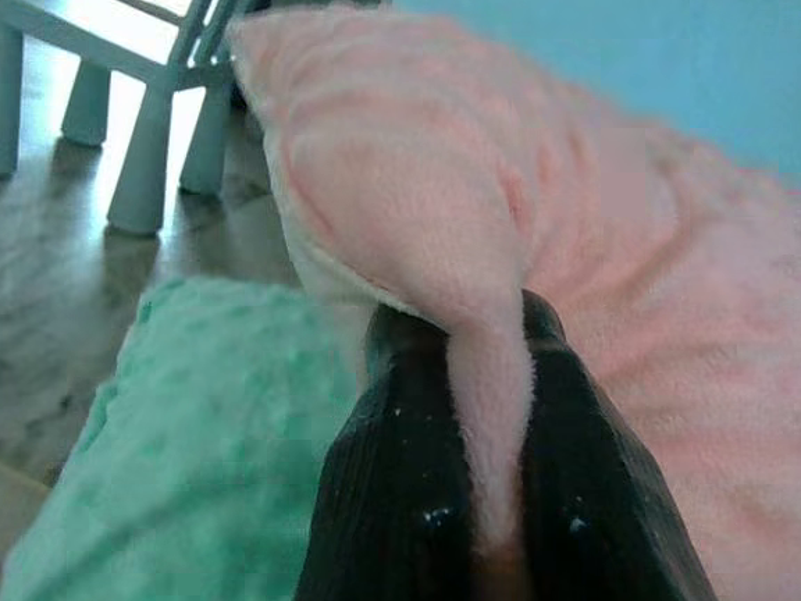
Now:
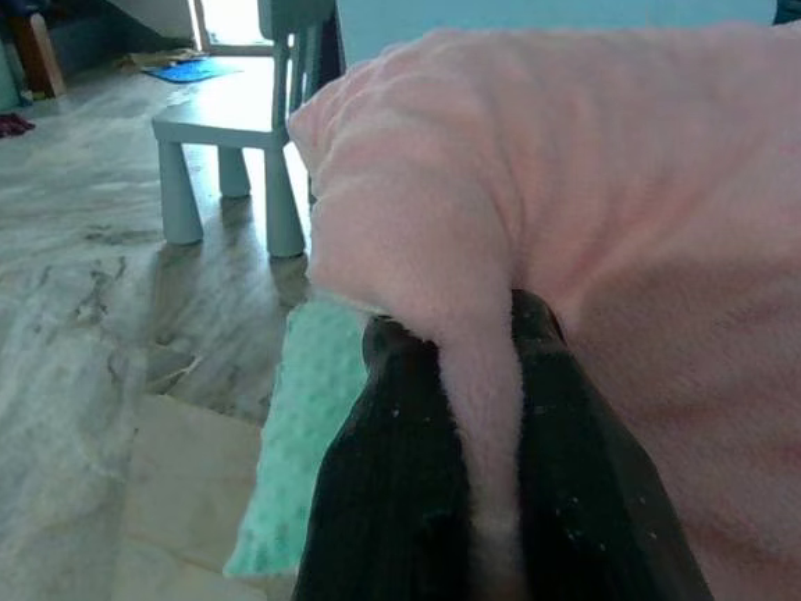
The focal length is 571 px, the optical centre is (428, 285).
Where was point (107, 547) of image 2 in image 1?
out of view
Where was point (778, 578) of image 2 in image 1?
out of view
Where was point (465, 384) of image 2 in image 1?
moved
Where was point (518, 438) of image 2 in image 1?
on the gripper
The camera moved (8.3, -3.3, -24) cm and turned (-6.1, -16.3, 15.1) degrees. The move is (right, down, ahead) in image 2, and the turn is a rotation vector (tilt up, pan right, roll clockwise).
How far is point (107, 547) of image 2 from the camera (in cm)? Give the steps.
Same point in image 1: out of view, so can't triangulate
Depth by eye ≈ 72.3 cm
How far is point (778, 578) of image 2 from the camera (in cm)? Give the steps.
Same point in image 1: out of view, so can't triangulate
Depth by eye ≈ 7.6 cm
